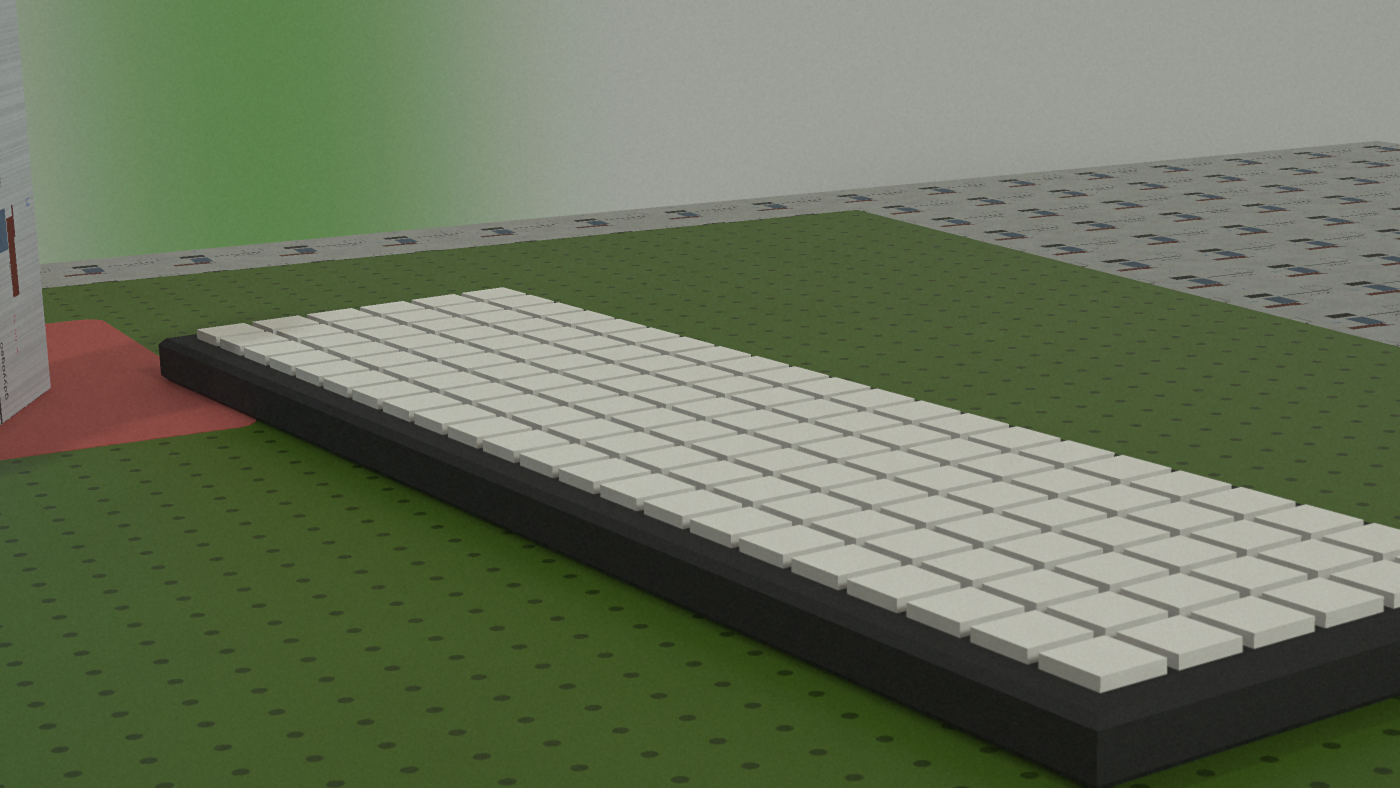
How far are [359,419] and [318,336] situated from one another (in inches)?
4.17

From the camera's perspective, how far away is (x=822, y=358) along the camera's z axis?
761 millimetres

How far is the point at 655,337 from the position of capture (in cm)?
71.5

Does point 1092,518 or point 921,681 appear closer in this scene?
point 921,681

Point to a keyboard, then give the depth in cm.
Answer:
(851, 523), 50.9 cm

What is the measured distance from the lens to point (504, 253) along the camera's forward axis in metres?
0.987

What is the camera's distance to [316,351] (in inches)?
27.90

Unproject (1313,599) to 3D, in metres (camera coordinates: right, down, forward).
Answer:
(0.117, 0.039, 0.449)

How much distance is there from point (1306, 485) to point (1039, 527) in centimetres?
11.9

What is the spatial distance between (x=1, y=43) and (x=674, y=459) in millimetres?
273

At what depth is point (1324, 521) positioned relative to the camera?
500mm

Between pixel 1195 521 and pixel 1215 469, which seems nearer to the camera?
pixel 1195 521

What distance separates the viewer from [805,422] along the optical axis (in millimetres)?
602

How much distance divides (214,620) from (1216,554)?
0.701ft

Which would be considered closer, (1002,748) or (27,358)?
(1002,748)

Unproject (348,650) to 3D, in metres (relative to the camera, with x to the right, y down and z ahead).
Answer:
(-0.073, 0.053, 0.489)

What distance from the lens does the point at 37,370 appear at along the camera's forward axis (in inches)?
28.85

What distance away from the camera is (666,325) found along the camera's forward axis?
2.700 feet
